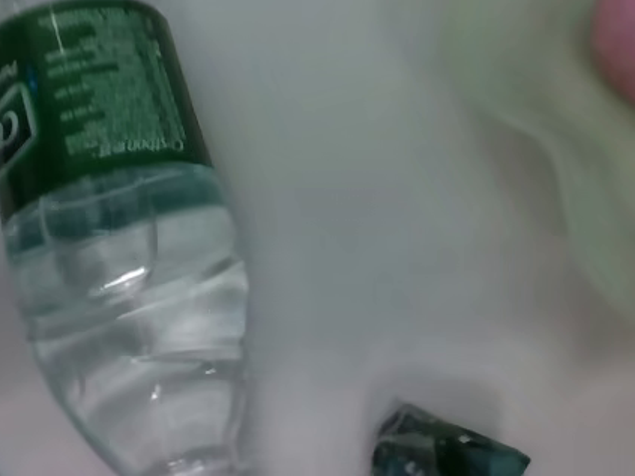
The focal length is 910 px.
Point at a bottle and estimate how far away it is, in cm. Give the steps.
Pixel: (107, 222)
Edge pixels: (3, 231), (222, 185)
Apparent size = √((222 − 3)² + (231 − 185)²) = 224 px
True size ≈ 5.8 cm
Distance = focal length × true size / apparent size = 910 × 5.8 / 224 = 23.6 cm
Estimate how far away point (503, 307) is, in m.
0.27
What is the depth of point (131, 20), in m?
0.26
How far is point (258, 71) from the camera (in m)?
0.30
